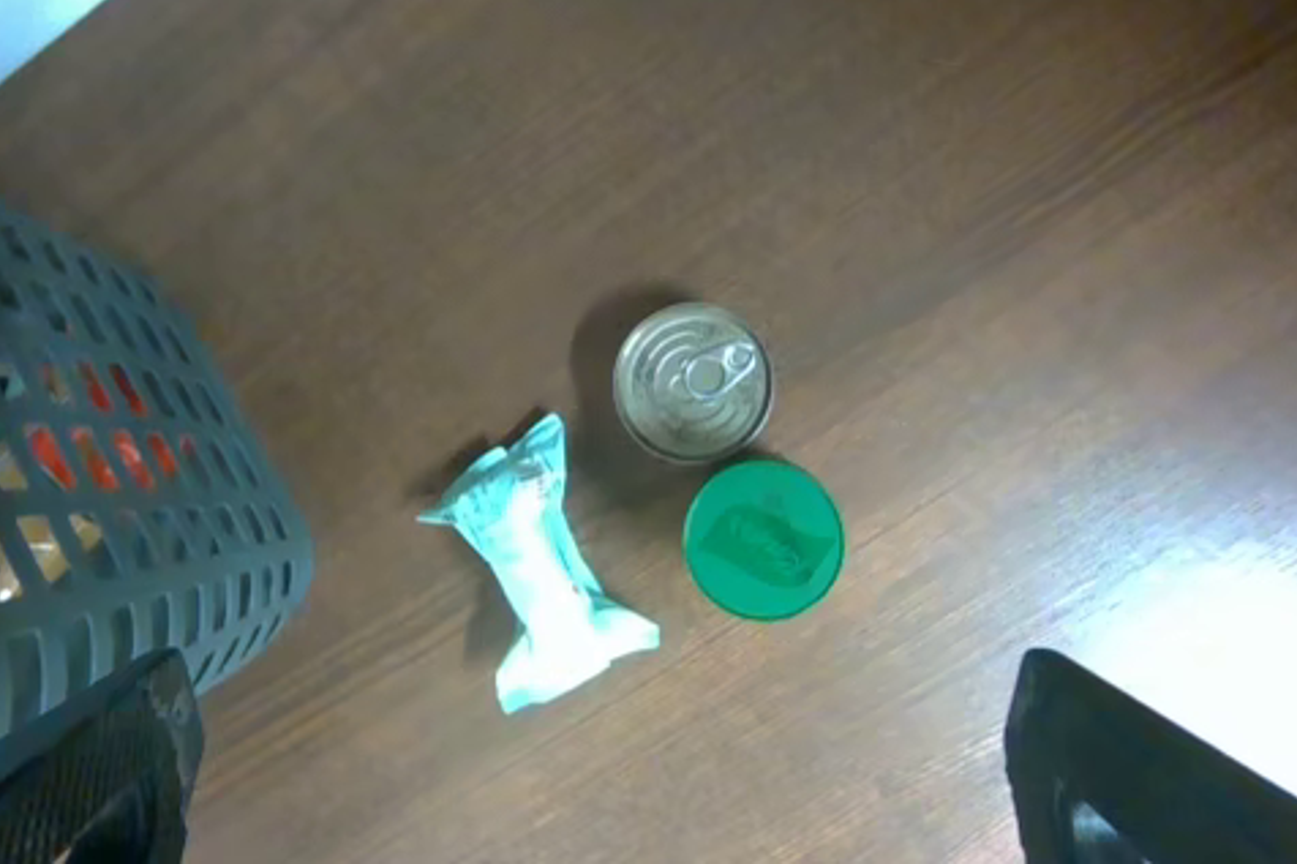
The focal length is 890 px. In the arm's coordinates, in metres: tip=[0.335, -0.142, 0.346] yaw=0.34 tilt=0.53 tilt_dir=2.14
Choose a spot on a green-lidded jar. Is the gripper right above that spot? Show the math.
Green-lidded jar: at (764, 538)
Where the gripper would land: (699, 511)
Error right in the image ≈ 0.027 m
Error up in the image ≈ -0.011 m
Image right, in the arm's axes = (cos(yaw), sin(yaw)) = (cos(0.34), sin(0.34)) = (0.943, 0.333)
Image up, in the arm's axes = (-sin(yaw), cos(yaw)) = (-0.333, 0.943)
Move = error right × image right + error up × image up = 0.027 × (0.943, 0.333) + (-0.011) × (-0.333, 0.943) = (0.029, -0.001) m
Target = tip + move = (0.335, -0.142) + (0.029, -0.001) = (0.364, -0.143) m
Distance to move = √(0.029² + (-0.001)²) = 0.029 m
Lined up (within 0.02 m)? 0.029 ≥ 0.02, so no
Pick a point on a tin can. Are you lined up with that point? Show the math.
Tin can: at (690, 382)
Where the gripper would land: (699, 511)
Error right in the image ≈ -0.005 m
Error up in the image ≈ 0.057 m
Image right, in the arm's axes = (cos(yaw), sin(yaw)) = (cos(0.34), sin(0.34)) = (0.943, 0.333)
Image up, in the arm's axes = (-sin(yaw), cos(yaw)) = (-0.333, 0.943)
Move = error right × image right + error up × image up = -0.005 × (0.943, 0.333) + 0.057 × (-0.333, 0.943) = (-0.024, 0.052) m
Target = tip + move = (0.335, -0.142) + (-0.024, 0.052) = (0.311, -0.090) m
Distance to move = √((-0.024)² + 0.052²) = 0.057 m
Lined up (within 0.02 m)? 0.057 ≥ 0.02, so no
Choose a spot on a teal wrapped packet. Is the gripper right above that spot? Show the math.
Teal wrapped packet: at (540, 565)
Where the gripper would land: (699, 511)
Error right in the image ≈ -0.076 m
Error up in the image ≈ -0.029 m
Image right, in the arm's axes = (cos(yaw), sin(yaw)) = (cos(0.34), sin(0.34)) = (0.943, 0.333)
Image up, in the arm's axes = (-sin(yaw), cos(yaw)) = (-0.333, 0.943)
Move = error right × image right + error up × image up = -0.076 × (0.943, 0.333) + (-0.029) × (-0.333, 0.943) = (-0.062, -0.053) m
Target = tip + move = (0.335, -0.142) + (-0.062, -0.053) = (0.273, -0.195) m
Distance to move = √((-0.062)² + (-0.053)²) = 0.082 m
Lined up (within 0.02 m)? 0.082 ≥ 0.02, so no
